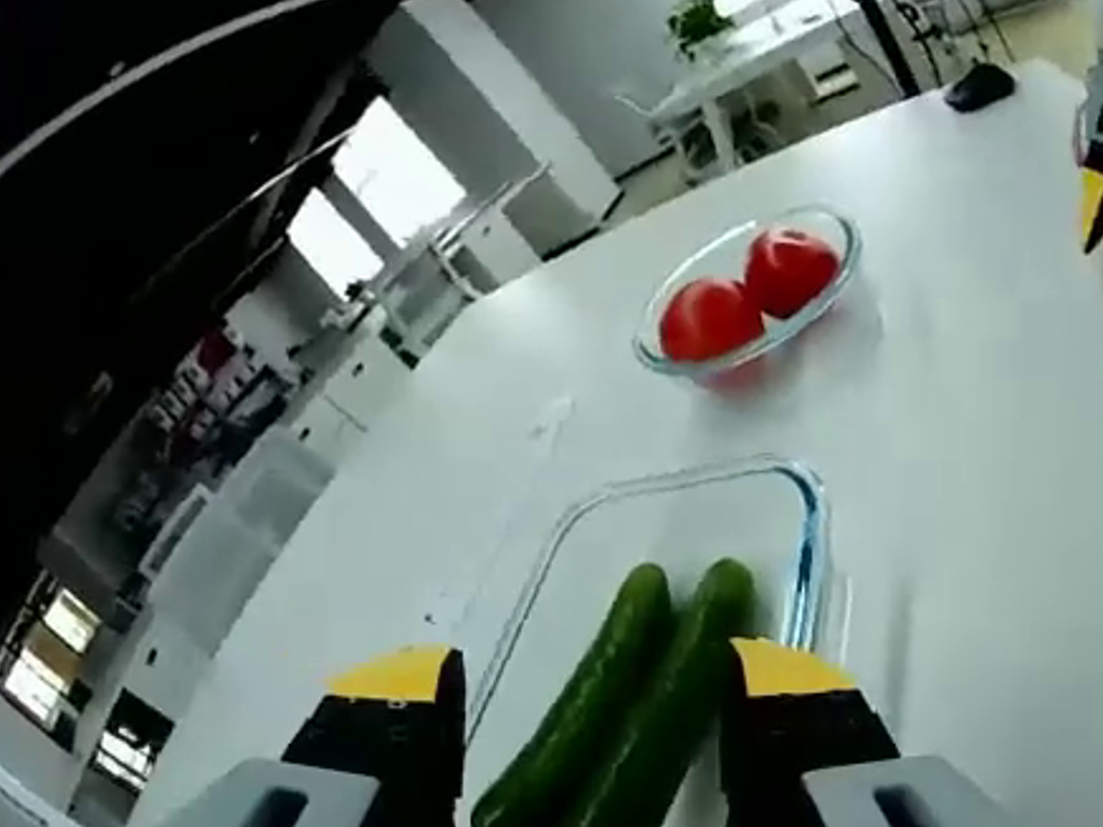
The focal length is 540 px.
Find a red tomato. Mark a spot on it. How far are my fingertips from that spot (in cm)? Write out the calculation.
Where the fingertips would meet: at (578, 592), depth ≈ 12.4 cm
Red tomato: at (709, 317), depth ≈ 32.3 cm
Ahead = object depth − fingertip depth = 32.3 − 12.4 = 19.9 cm
Right of the fingertips ≈ 7.7 cm
Down from the fingertips ≈ -9.3 cm
Total distance = √(ahead² + right² + down²) = √(19.9² + 7.7² + (-9.3)²) = 23.3 cm
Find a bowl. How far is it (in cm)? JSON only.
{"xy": [719, 259], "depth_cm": 42.3}
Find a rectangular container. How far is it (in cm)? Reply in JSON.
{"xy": [760, 512], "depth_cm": 26.8}
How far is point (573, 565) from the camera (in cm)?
33.2
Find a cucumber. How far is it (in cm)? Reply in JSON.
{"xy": [618, 810], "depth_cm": 13.8}
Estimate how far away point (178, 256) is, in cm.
393.8
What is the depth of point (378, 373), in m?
2.29
